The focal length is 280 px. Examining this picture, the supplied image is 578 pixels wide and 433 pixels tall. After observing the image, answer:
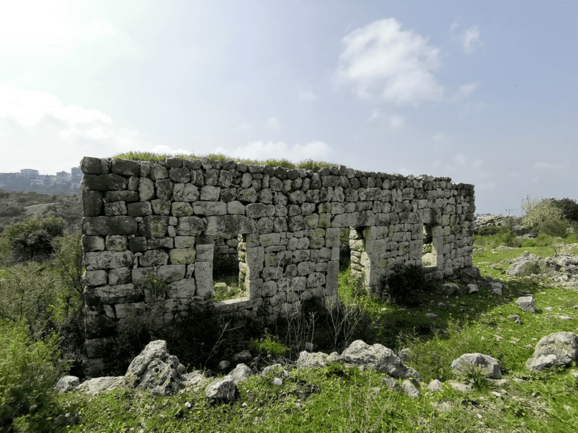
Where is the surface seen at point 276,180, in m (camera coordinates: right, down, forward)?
(-0.28, -0.83, 6.44)

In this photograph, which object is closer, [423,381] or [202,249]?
[423,381]

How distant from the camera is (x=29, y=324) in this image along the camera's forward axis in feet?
16.3

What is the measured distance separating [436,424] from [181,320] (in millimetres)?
4392

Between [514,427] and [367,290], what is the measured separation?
198 inches

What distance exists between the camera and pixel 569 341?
438 centimetres

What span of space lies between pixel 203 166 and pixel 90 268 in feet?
8.65

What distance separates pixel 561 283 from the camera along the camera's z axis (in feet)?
29.4

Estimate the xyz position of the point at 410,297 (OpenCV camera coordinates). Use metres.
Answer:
(3.42, 2.30, 7.98)

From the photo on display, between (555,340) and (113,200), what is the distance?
767 cm

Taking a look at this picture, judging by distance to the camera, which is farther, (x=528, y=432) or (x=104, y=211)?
(x=104, y=211)

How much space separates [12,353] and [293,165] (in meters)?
5.74

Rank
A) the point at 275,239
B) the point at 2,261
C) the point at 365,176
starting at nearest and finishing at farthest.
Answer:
the point at 275,239 → the point at 365,176 → the point at 2,261

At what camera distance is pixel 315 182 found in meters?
6.96

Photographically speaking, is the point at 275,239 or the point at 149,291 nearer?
the point at 149,291

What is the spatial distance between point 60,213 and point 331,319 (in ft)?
103

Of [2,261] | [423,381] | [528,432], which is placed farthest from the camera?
[2,261]

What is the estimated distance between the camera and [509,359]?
4.87 m

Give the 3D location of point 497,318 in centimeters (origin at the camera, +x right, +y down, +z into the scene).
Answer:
(492, 241, 668)

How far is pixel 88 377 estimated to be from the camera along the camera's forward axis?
443 centimetres

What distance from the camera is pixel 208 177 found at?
563cm

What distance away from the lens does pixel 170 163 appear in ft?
17.4

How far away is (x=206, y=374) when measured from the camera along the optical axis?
4.36 metres
